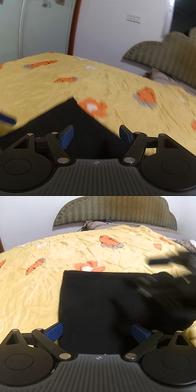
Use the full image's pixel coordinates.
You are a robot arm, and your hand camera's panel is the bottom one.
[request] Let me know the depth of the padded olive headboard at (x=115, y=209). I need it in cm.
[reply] 113.1 cm.
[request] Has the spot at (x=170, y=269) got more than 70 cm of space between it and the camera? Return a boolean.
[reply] False
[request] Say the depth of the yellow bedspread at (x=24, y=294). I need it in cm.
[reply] 24.7 cm.
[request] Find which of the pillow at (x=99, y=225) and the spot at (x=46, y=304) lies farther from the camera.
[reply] The pillow at (x=99, y=225).
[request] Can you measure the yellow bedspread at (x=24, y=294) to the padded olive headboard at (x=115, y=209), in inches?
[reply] 57.4 in.
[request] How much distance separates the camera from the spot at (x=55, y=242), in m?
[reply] 0.521 m.
